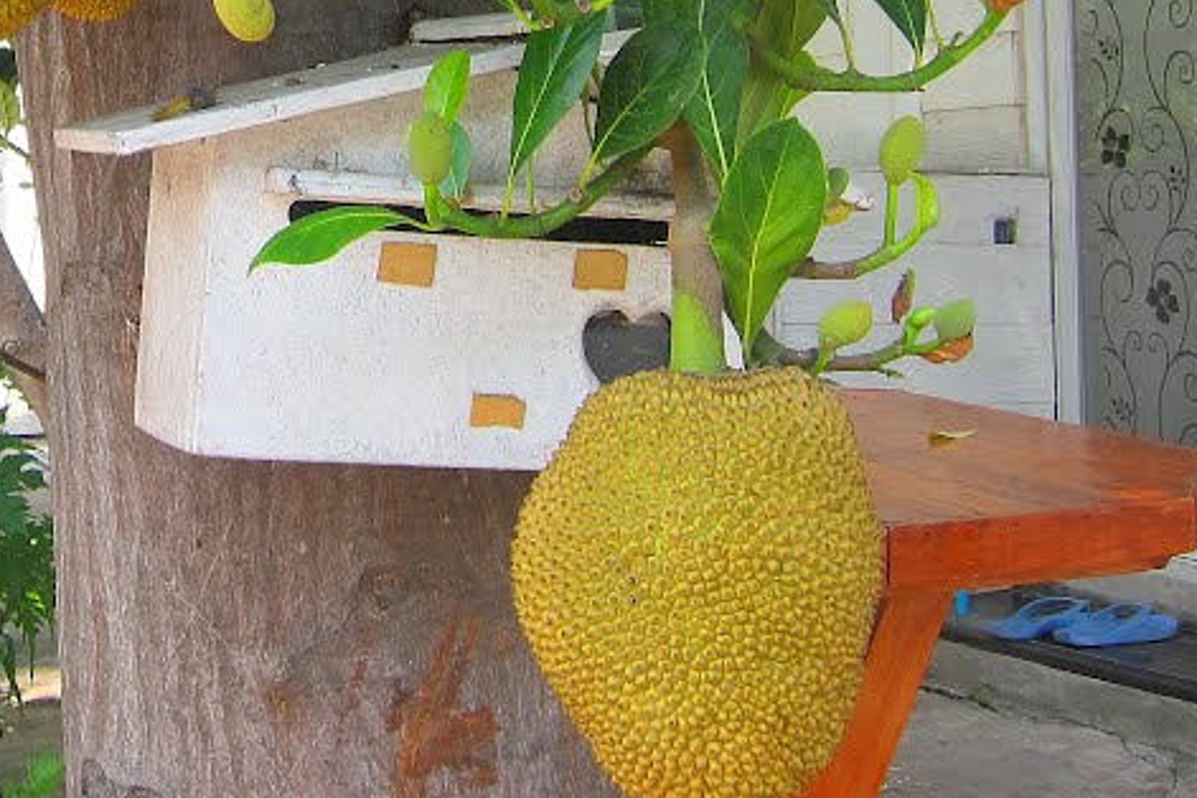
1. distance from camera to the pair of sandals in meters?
4.01
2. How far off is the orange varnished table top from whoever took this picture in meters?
2.15
